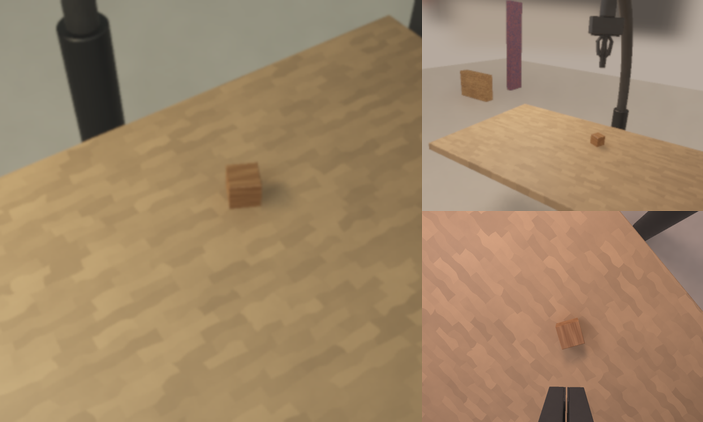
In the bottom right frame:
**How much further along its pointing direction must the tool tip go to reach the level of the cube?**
Roughly 281 millimetres.

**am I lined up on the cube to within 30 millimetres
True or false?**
True.

